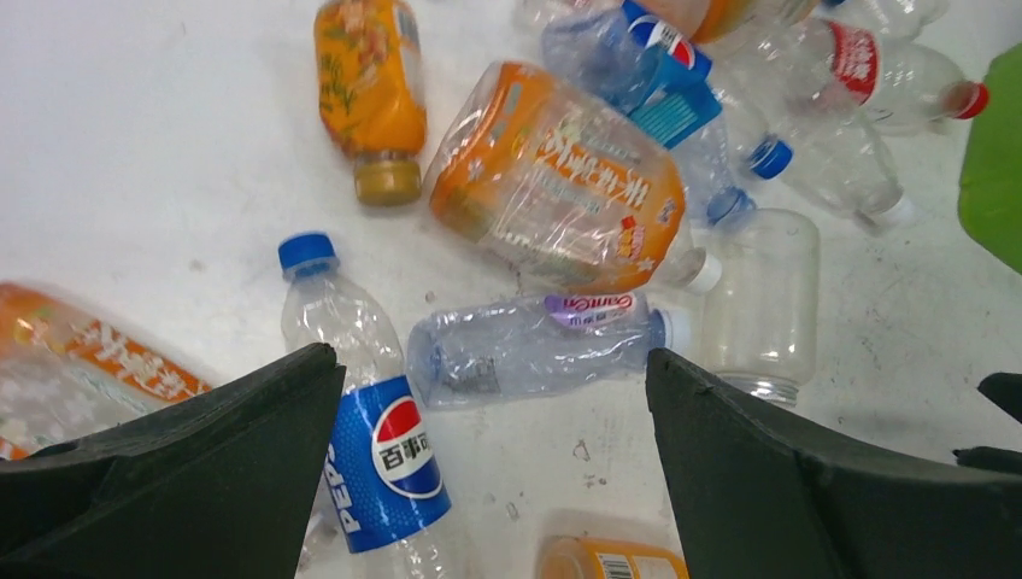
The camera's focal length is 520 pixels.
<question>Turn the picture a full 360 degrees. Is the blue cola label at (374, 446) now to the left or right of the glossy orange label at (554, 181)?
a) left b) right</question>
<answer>a</answer>
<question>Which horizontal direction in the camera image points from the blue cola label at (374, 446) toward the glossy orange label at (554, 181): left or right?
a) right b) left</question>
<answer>a</answer>
